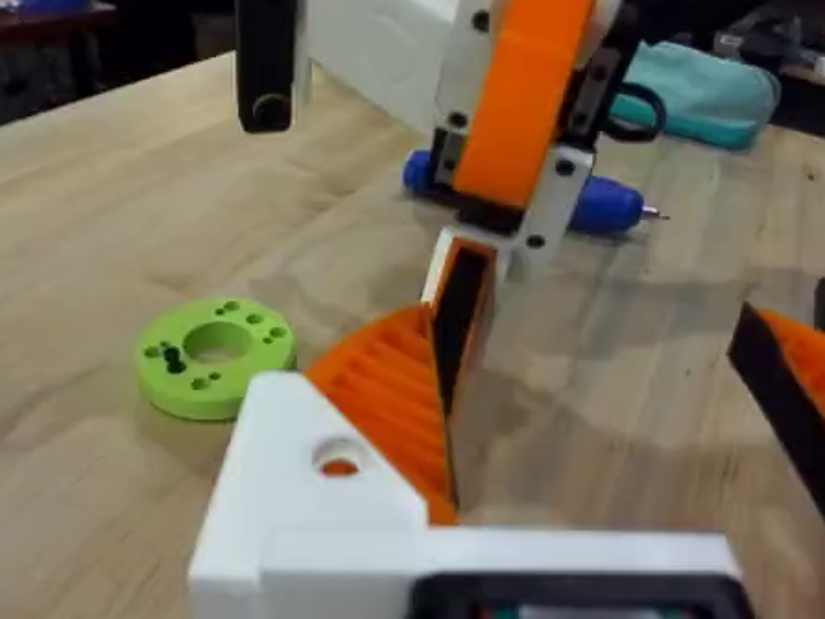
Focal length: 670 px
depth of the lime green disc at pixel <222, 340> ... 38 cm
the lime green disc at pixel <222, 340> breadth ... 8 cm
